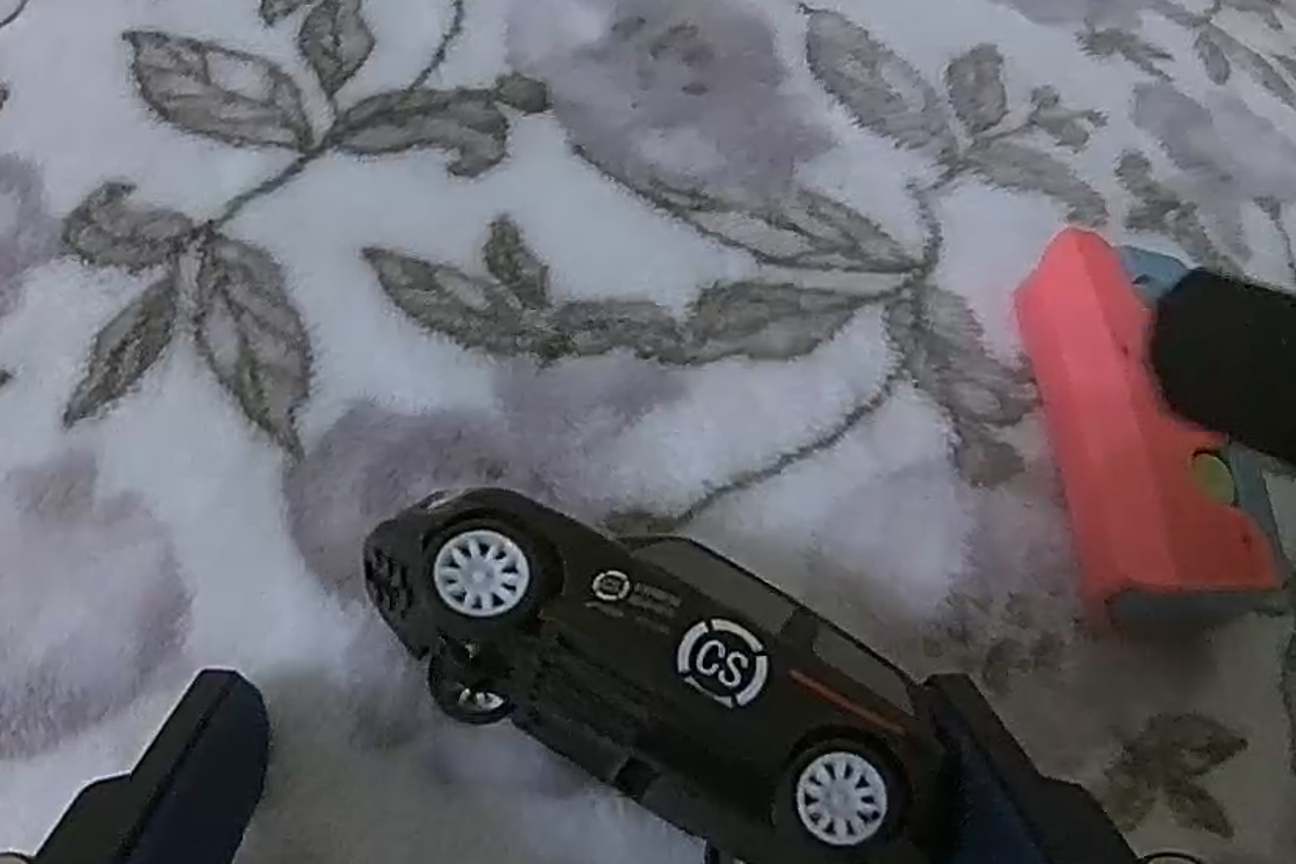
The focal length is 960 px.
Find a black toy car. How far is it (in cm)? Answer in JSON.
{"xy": [661, 695], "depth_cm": 9.6}
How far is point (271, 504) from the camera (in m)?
0.133
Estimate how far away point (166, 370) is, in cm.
14.1
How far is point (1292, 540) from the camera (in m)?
0.151
